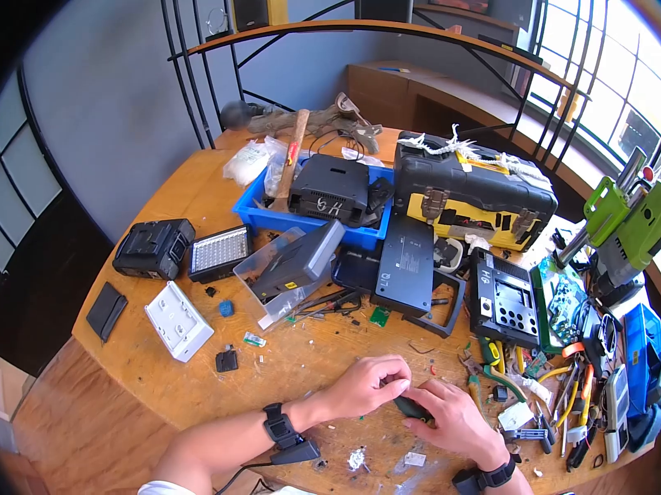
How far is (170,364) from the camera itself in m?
0.378

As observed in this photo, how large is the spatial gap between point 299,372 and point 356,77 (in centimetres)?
176.5

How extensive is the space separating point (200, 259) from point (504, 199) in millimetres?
613

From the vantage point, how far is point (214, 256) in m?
0.478

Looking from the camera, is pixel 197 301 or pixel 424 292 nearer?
pixel 424 292

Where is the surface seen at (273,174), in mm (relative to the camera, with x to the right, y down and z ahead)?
(-125, -163, 540)

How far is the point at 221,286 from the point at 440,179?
1.525 feet

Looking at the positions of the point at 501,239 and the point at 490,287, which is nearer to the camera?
the point at 490,287

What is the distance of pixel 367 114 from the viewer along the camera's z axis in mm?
1606

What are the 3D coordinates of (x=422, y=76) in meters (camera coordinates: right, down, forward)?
(0.558, -1.112, 1.272)

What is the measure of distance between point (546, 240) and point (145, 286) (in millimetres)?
1063

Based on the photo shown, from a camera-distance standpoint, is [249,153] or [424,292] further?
[249,153]

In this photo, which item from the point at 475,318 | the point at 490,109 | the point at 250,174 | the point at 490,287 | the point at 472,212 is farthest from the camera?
the point at 490,109

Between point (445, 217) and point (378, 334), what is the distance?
0.856 feet

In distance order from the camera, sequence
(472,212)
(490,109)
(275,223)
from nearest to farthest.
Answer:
(472,212)
(275,223)
(490,109)

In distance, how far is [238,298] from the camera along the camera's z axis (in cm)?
46.4

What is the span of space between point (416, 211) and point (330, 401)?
14.58 inches

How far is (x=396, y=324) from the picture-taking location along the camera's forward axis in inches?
16.34

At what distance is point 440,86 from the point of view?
45.69 inches

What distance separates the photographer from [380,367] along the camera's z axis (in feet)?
0.999

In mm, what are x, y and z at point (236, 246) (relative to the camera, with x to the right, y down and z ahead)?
(-189, -4, 490)

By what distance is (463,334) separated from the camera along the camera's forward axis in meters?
0.393

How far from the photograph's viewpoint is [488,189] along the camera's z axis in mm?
396
